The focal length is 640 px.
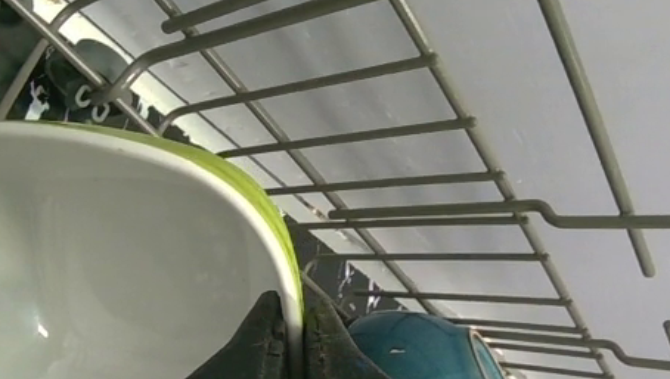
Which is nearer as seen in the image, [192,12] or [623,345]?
[192,12]

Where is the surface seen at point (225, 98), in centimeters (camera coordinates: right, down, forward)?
(-5.8, -4.8, 33.6)

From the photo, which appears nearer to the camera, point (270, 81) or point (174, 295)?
point (174, 295)

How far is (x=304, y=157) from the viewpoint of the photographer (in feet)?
1.277

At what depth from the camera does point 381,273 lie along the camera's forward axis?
479 mm

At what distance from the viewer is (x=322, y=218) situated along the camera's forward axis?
1.384 ft

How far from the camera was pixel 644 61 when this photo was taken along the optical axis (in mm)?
268

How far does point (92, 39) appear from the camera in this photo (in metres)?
0.287

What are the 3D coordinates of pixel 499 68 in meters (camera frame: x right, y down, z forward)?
(0.073, -0.053, 0.290)

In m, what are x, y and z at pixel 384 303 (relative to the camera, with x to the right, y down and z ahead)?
(0.037, 0.087, 0.482)

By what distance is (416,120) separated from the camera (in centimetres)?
33.7

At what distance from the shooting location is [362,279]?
0.458 meters

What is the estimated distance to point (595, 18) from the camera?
0.254 meters

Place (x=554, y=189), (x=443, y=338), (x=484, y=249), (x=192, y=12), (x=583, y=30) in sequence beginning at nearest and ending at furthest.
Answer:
(x=583, y=30), (x=192, y=12), (x=443, y=338), (x=554, y=189), (x=484, y=249)

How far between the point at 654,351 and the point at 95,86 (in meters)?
0.511

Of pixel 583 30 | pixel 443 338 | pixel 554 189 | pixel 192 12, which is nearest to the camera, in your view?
pixel 583 30

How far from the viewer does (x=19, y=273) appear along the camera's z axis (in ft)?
0.538

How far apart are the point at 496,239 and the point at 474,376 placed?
0.155m

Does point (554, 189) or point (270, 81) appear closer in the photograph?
point (270, 81)

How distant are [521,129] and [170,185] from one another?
0.740 ft

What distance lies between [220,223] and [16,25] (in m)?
0.168

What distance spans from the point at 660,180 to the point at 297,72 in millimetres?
194

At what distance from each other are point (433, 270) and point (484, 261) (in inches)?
1.81
